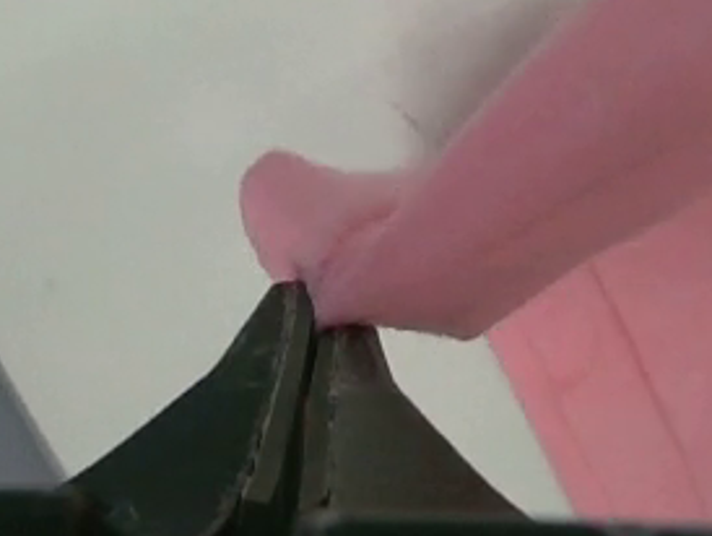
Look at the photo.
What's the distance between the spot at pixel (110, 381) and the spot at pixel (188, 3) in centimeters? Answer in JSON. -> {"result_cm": 13.8}
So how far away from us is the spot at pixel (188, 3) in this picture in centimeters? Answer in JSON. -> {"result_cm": 27.6}
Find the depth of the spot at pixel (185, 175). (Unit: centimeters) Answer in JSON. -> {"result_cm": 30.1}
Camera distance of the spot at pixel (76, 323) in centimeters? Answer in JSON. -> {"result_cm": 34.6}
